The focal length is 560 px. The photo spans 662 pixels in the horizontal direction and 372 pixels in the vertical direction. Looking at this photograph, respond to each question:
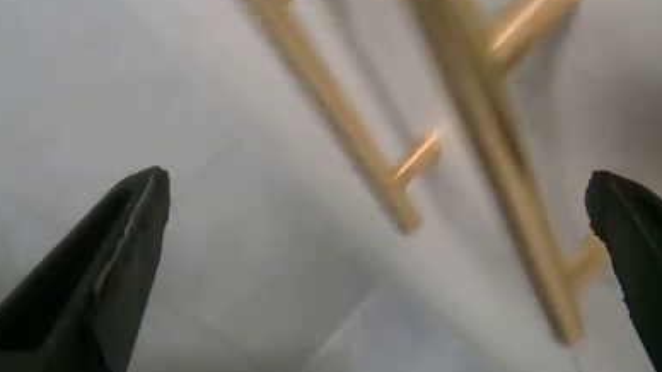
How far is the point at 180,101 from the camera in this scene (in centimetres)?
50.2

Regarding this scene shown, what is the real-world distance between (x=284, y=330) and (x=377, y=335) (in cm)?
14.7

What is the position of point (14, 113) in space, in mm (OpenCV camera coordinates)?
(-249, -57, 441)

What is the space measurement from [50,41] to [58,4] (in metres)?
0.030

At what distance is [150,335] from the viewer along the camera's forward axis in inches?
27.12

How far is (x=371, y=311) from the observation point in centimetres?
88.0

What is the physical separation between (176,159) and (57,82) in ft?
0.403

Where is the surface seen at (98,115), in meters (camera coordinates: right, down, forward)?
(-0.196, -0.060, 0.472)

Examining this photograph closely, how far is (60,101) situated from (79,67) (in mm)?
32

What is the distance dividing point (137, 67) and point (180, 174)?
4.47 inches

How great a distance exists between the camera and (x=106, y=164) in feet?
1.622

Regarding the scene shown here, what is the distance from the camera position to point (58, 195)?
487mm

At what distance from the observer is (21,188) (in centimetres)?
47.1

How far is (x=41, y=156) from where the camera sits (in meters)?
0.466

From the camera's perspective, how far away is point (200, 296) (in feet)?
2.300

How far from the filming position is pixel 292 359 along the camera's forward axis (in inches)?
33.76

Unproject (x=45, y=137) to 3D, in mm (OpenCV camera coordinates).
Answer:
(-234, -40, 459)
